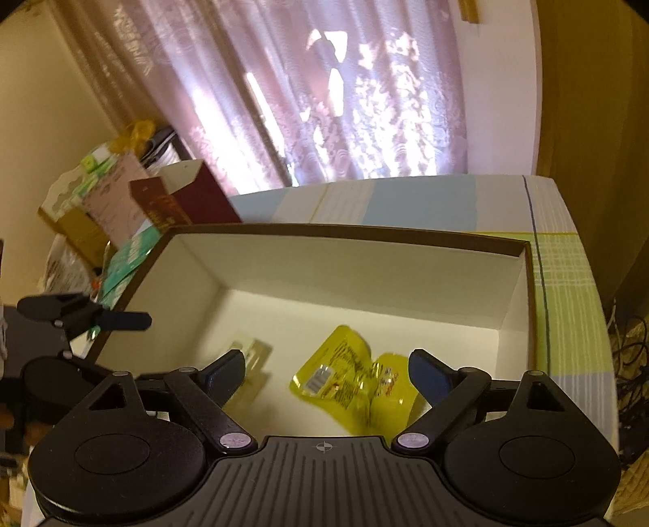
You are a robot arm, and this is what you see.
Let me know the depth of pixel (316, 88). Answer in centimetres. Answer in a sentence. -> It's about 109.9 cm away.
Give me the depth of pixel (492, 74). Answer in centimetres. Tell me briefly. -> Somewhere near 46.2 cm.
Is pixel (370, 255) more than 11 cm from where the picture was taken? (Y/N) -> Y
Please report the distance between the lens and pixel (380, 409). Answer in centimetres. Answer in a sentence. -> The camera is 22.1 cm from pixel (380, 409).
What's the camera depth reading for pixel (391, 100)? Answer in centimetres. Answer in a sentence. -> The camera is 107.5 cm from pixel (391, 100).
